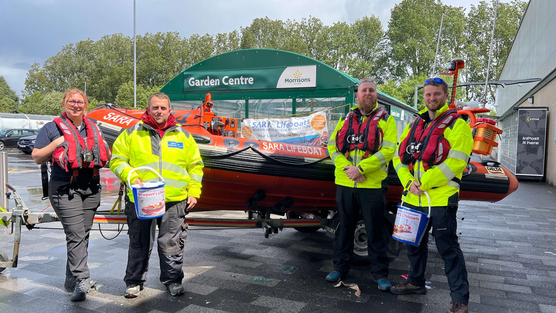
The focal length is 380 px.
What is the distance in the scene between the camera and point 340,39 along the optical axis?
4375 centimetres

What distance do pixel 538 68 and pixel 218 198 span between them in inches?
582

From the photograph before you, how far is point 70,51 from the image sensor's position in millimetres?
59688

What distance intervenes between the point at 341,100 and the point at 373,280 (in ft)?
10.7

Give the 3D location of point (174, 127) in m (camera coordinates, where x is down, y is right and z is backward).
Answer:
(-0.26, -0.89, -3.29)

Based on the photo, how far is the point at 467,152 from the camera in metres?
3.04

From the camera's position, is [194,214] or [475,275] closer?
[475,275]

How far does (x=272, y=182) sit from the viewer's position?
4188mm

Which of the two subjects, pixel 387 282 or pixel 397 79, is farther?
pixel 397 79

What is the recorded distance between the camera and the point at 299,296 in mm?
3381

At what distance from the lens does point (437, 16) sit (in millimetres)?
44000

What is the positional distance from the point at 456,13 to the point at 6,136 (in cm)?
4536

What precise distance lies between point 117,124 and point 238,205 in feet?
5.63

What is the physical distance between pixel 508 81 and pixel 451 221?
17009mm

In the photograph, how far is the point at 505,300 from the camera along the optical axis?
3.33m

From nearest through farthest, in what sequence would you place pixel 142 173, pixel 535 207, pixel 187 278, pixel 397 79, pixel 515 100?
pixel 142 173 < pixel 187 278 < pixel 535 207 < pixel 515 100 < pixel 397 79

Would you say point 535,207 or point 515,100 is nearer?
point 535,207

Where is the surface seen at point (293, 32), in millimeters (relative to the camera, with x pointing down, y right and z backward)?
(-15047, 1919, -46281)

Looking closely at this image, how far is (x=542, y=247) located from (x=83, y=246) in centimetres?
556

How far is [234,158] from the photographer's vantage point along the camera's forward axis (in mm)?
4008

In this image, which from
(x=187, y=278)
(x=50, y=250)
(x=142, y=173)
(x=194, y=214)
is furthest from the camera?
(x=194, y=214)

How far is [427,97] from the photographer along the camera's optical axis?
324 centimetres

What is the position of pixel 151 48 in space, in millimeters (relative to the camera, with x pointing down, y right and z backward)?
(-13987, -16288, -49062)
